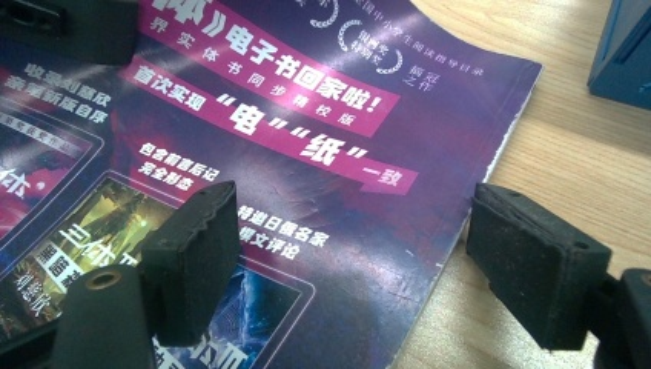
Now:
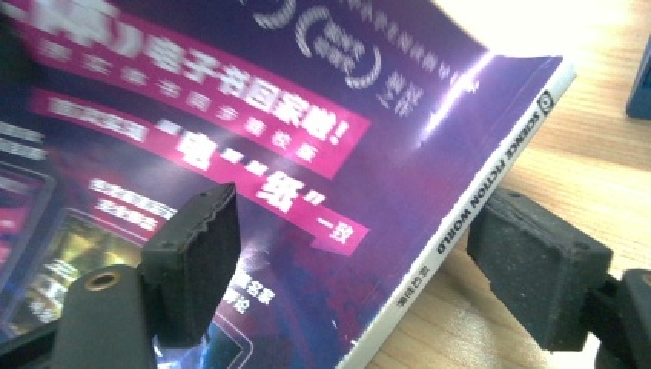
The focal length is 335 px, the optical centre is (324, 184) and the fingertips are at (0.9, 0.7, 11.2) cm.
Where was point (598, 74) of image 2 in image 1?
[562, 50]
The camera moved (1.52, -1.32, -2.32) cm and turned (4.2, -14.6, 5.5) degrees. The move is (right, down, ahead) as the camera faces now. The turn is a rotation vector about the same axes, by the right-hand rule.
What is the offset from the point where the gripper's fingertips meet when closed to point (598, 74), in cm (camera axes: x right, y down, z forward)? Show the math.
Match in image 1: (562, 50)
Lens distortion: small
Without the rotation = (562, 50) rotated by (-4.2, 14.6, -5.5) degrees = (693, 17)
Disparity in x = 693 - 598 = 95 px
Pixels from centre = 693 - 324 = 369 px
Depth = (focal length * move right - pixels from centre * move ahead) / disparity = (335 * 1.52 - 369 * (-2.32)) / 95 = (509.2 - (-856.08)) / 95 = 1365.28 / 95 = 14.4 cm
Right of the camera = (x - centre x) * depth / focal length = (598 - 324) * 14.4 / 335 = 11.8 cm
Down from the camera = (y - centre y) * depth / focal length = (74 - 184) * 14.4 / 335 = -4.7 cm
From the fingertips = (right, down, depth) - fingertips = (11.8, -4.7, 14.4) - (0.9, 0.7, 11.2) = (10.9, -5.4, 3.2) cm
If I closed now, would that point be between the fingertips? no
